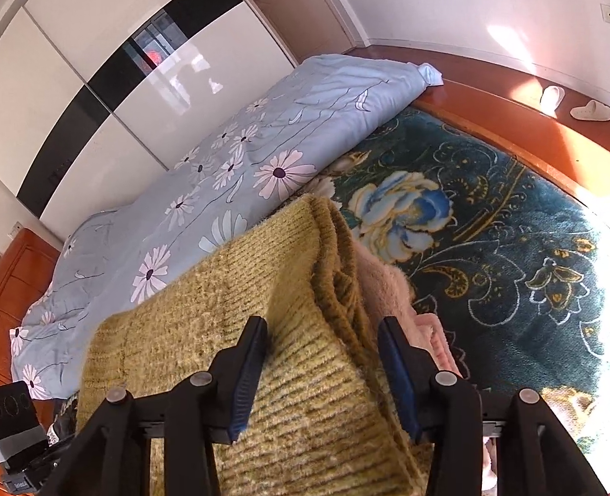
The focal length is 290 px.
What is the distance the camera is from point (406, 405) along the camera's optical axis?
0.068 m

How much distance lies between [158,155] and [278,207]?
1.451 meters

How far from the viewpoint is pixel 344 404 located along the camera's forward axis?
89mm

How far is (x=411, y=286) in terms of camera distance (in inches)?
13.84

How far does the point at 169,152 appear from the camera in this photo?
5.495ft

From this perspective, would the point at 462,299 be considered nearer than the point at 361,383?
No

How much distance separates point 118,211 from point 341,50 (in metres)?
2.953

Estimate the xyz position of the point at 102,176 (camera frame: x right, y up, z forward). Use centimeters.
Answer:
(-138.3, 48.4, 159.1)

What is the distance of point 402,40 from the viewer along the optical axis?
2.133 m

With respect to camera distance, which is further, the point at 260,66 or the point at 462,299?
the point at 260,66

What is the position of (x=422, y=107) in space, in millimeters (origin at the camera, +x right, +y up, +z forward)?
(259, 316, 564)

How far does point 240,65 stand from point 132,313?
1711mm

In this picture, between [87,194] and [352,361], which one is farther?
[87,194]

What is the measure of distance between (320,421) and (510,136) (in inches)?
20.30

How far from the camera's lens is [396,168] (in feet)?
1.635

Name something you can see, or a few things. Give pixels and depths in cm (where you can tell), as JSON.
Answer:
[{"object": "wardrobe", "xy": [84, 64]}, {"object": "yellow sweater", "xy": [275, 340], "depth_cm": 11.5}, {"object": "pink sweater", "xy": [389, 288]}, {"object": "dark green floral blanket", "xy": [489, 231], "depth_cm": 32.3}, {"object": "light blue daisy quilt", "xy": [227, 159]}]

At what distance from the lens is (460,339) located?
10.68 inches

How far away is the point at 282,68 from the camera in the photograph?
155.0cm
